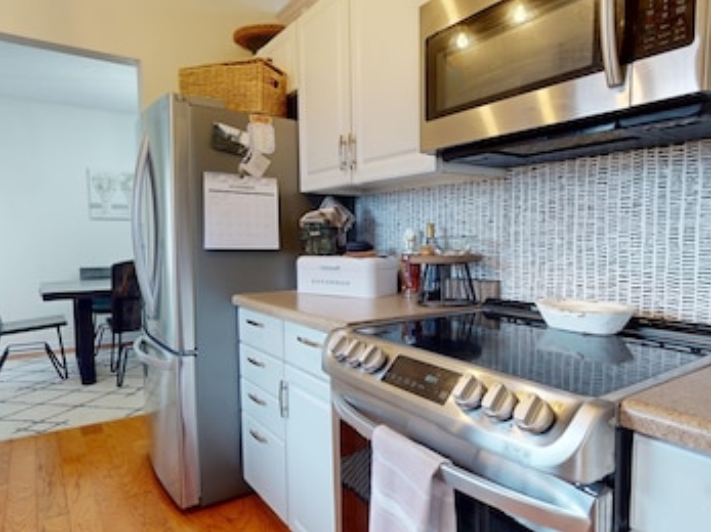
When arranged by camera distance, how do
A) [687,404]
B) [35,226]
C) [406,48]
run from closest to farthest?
[687,404], [406,48], [35,226]

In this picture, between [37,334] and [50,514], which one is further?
[37,334]

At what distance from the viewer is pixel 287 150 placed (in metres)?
2.21

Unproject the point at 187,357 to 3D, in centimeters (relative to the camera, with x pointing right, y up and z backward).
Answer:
(-65, -36, -197)

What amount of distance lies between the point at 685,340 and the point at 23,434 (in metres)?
3.28

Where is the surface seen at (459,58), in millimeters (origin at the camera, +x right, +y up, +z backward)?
(292, 566, -1331)

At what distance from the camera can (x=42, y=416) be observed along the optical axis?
3.18 metres

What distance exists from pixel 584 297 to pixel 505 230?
0.37 meters

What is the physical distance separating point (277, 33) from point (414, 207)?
1.19 metres

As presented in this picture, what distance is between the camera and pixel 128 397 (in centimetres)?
353

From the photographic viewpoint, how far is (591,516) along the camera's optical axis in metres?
0.68

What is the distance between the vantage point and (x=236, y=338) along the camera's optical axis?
205 cm

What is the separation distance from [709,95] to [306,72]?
5.36 feet

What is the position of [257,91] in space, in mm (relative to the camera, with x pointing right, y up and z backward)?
(-408, 748, -2152)

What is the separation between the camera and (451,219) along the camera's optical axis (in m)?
1.87

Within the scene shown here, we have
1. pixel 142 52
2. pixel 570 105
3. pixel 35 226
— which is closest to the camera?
pixel 570 105

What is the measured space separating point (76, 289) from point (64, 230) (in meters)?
1.56

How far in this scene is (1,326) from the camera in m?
3.55

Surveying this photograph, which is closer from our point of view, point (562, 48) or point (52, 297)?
point (562, 48)

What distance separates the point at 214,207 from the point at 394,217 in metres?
0.76

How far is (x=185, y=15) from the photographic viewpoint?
2.62 meters

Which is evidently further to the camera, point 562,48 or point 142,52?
point 142,52

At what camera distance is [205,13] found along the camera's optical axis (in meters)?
2.68
